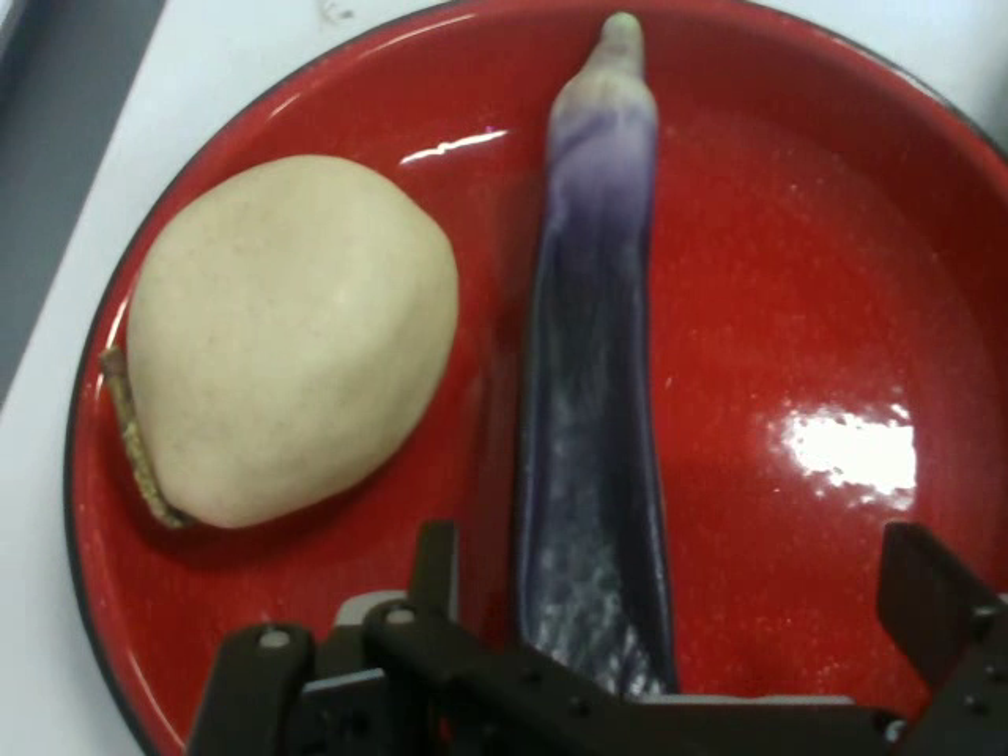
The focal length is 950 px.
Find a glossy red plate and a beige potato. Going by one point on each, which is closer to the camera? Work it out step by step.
Glossy red plate: pixel (819, 284), depth ≈ 26.3 cm
Beige potato: pixel (284, 339), depth ≈ 20.0 cm
Compare the depths: 20.0 < 26.3
Closer to the camera: beige potato
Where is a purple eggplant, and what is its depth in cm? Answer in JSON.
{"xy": [591, 410], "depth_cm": 22.1}
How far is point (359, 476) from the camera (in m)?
0.231
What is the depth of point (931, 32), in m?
0.298
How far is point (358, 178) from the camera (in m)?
0.220
